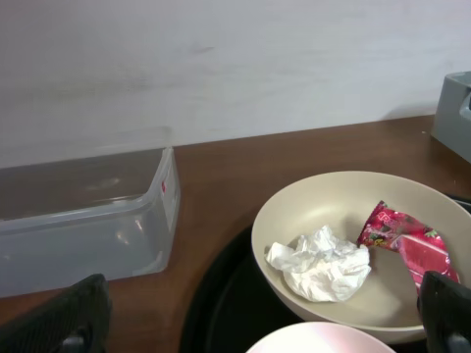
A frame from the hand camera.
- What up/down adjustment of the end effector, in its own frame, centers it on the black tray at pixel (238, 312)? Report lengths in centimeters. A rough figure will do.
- Go 16 centimeters down.
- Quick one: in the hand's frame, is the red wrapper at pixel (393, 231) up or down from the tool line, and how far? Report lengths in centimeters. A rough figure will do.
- Shift 11 centimeters down.
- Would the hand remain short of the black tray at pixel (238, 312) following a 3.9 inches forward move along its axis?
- yep
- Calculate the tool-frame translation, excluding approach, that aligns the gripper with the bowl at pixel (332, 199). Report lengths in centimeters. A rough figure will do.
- It's 8 centimeters right and 12 centimeters down.
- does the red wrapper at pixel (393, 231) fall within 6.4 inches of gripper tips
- nope
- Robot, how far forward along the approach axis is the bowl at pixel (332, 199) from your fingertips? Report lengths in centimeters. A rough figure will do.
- Approx. 26 centimeters.
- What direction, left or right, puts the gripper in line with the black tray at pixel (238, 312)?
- Easy: left.
